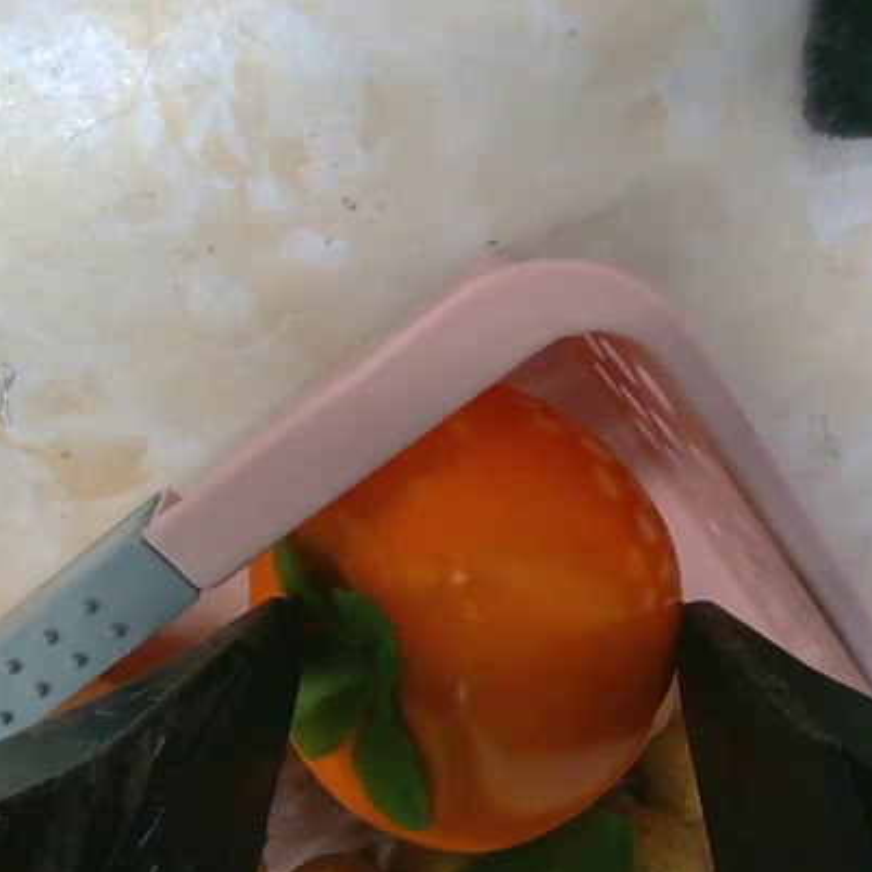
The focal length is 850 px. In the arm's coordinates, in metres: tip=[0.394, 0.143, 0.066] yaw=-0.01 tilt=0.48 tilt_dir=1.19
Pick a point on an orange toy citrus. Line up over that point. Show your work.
Orange toy citrus: at (508, 547)
Spot straight below the gripper: (490, 605)
Error right in the picture: about -0.001 m
Error up in the picture: about 0.023 m
Picture right, in the arm's axes = (cos(yaw), sin(yaw)) = (cos(-0.01), sin(-0.01)) = (1.000, -0.010)
Picture up, in the arm's axes = (-sin(yaw), cos(yaw)) = (0.010, 1.000)
Move = error right * picture right + error up * picture up = -0.001 * (1.000, -0.010) + 0.023 * (0.010, 1.000) = (-0.001, 0.023) m
Goal = tip + move = (0.394, 0.143) + (-0.001, 0.023) = (0.393, 0.166) m
Length of the move = sqrt((-0.001)^2 + 0.023^2) = 0.023 m
Lined up already (within 0.02 m)? 0.023 >= 0.02, so no
